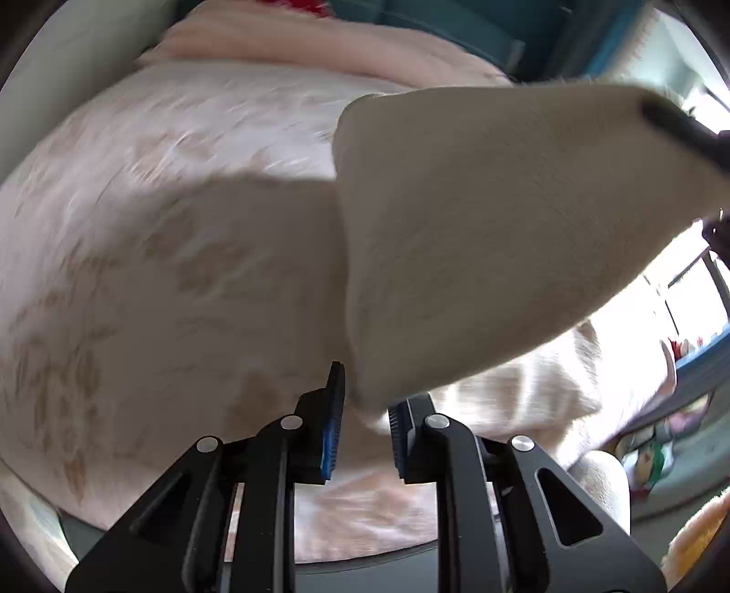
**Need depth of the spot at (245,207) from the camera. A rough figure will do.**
22 centimetres.

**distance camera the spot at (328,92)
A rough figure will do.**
50 centimetres.

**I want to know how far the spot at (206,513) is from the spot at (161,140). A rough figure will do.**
41 centimetres.

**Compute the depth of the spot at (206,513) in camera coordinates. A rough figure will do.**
4 centimetres.

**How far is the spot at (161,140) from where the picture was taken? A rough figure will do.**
26 centimetres.

